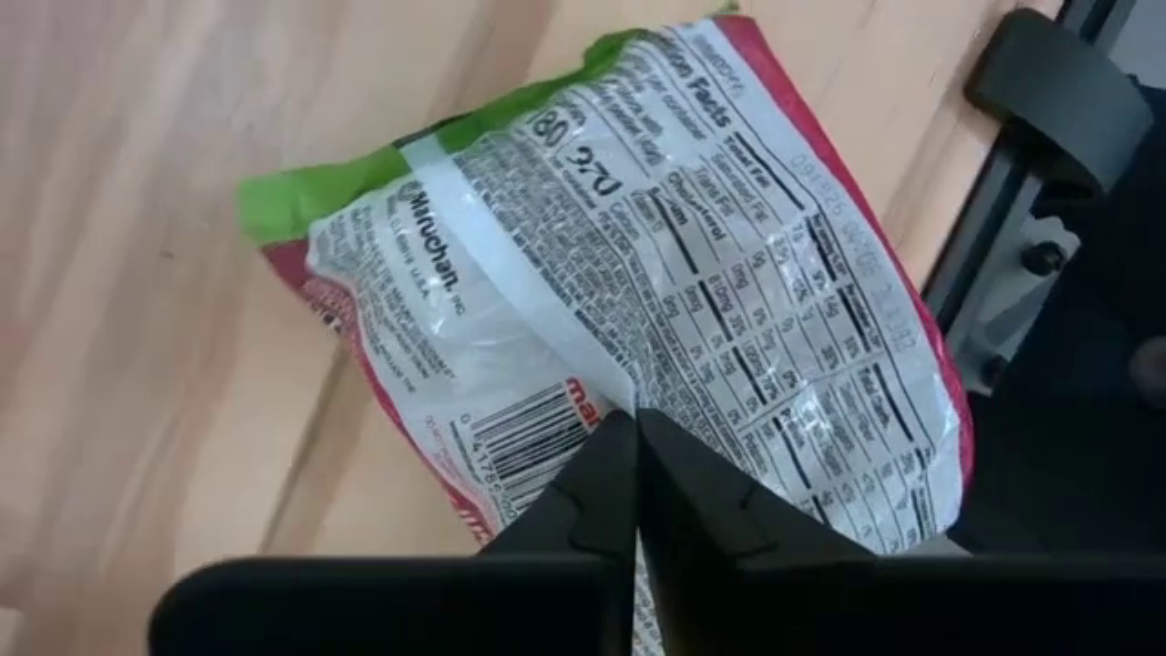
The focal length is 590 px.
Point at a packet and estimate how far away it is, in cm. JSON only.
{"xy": [609, 248], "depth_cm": 10.7}
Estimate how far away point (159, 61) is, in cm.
12.2
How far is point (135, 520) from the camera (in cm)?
14.0
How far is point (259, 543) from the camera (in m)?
0.147
